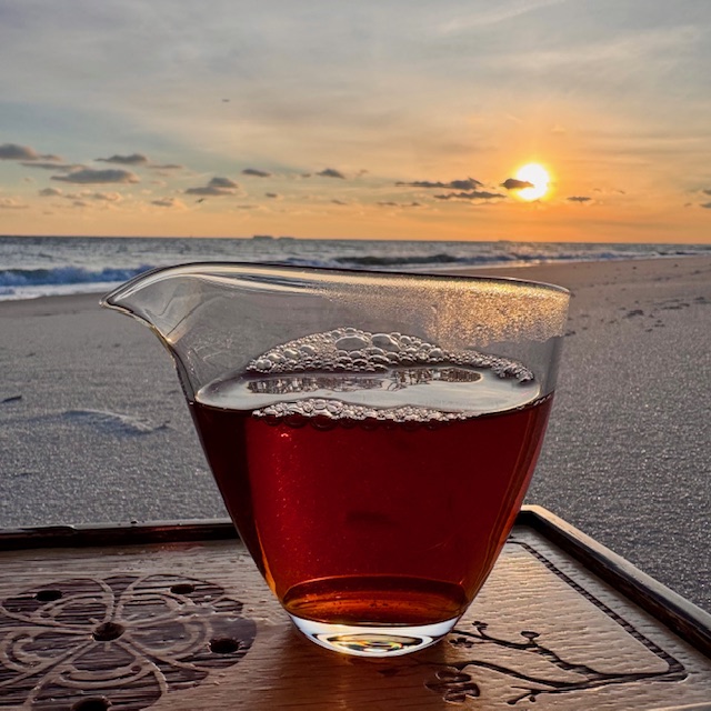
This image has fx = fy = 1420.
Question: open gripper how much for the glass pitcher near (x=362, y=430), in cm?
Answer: Around 9.6cm, I'd say.

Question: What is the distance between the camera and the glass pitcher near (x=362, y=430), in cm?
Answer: I'd estimate 31.8cm.

